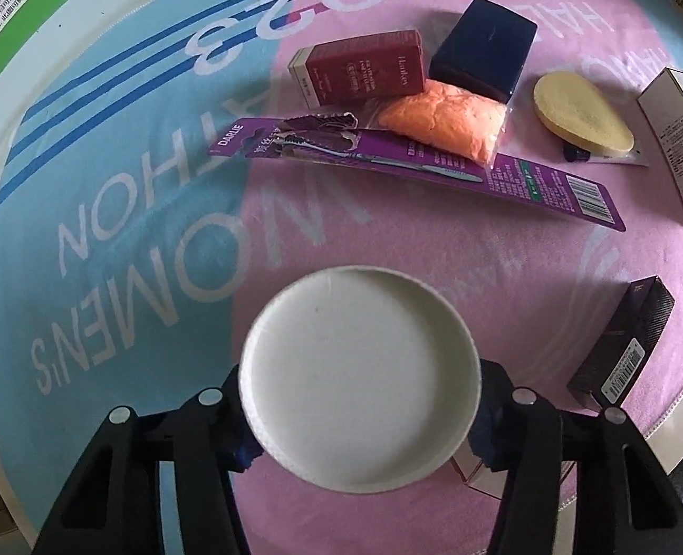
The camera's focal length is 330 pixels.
How much further from the lens than pixel (295, 316) is pixel (245, 115)?
A) 2 inches
B) 4 inches

B)

Estimate the camera's range to pixel (299, 472).
A) 3 inches
B) 1 inch

A)

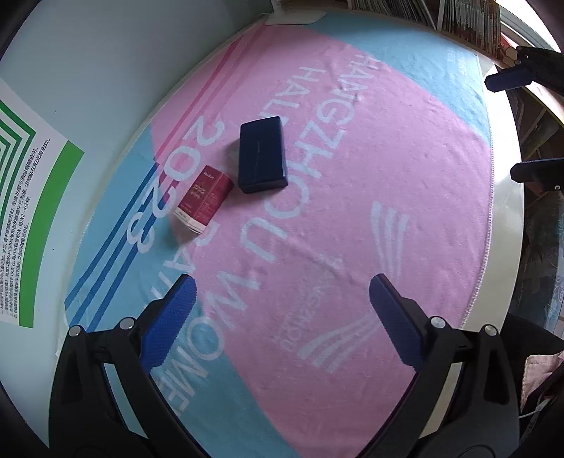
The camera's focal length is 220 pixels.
Estimate the camera's range to pixel (316, 86).
A) 18 inches
B) 31 inches
C) 11 inches

C)

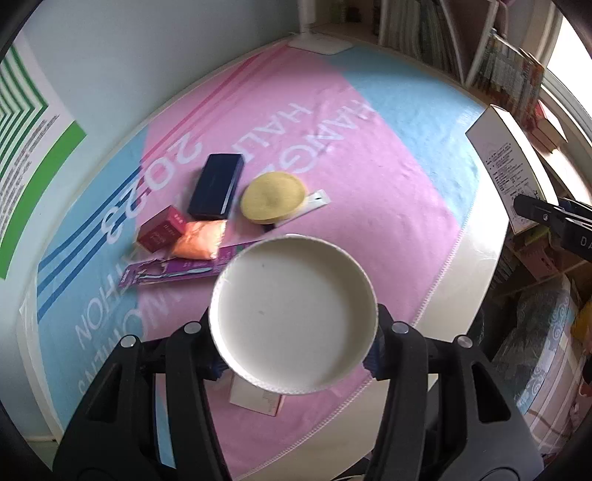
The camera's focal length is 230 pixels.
Estimate the camera's range to pixel (402, 49).
A) 11 inches
B) 24 inches
C) 16 inches
D) 34 inches

C)

